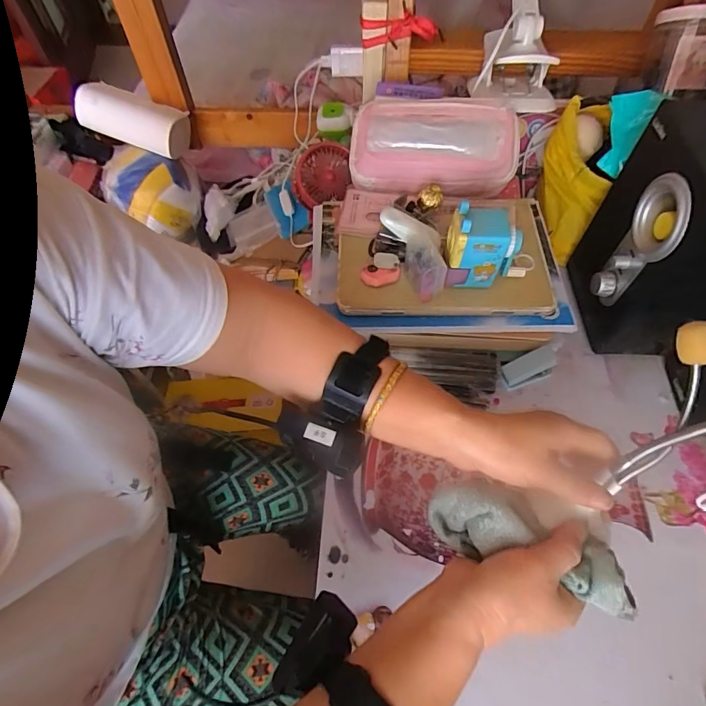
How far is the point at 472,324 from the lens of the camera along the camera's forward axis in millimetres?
472

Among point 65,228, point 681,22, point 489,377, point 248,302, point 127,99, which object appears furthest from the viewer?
point 127,99

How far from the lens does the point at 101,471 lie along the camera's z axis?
0.873 feet

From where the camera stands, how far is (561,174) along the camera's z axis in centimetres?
55.0

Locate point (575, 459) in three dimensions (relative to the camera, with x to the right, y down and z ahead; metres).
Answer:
(0.161, 0.077, 0.306)

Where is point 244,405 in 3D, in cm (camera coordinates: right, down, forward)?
(-26.7, 12.9, 103.7)

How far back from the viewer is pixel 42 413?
0.223 meters

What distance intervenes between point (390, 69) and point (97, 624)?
0.729 meters

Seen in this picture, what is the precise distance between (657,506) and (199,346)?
1.528 ft

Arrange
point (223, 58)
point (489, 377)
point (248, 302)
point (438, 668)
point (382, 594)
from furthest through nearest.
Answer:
point (223, 58) → point (489, 377) → point (382, 594) → point (248, 302) → point (438, 668)

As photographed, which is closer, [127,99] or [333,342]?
[333,342]

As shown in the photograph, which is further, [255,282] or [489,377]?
[489,377]

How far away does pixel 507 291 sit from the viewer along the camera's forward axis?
47.8 centimetres

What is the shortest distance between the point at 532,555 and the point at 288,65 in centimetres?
179.3

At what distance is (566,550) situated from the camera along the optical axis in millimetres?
291

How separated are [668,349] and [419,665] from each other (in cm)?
44.4

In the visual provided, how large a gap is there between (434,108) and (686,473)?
0.509 metres

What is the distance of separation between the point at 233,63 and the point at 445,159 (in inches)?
56.08

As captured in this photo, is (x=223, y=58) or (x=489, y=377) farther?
(x=223, y=58)

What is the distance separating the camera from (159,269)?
10.75 inches

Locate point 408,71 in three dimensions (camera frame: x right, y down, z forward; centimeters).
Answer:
(8.2, -41.9, 63.1)

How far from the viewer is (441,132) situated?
520 millimetres

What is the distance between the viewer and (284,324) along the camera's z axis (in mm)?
336
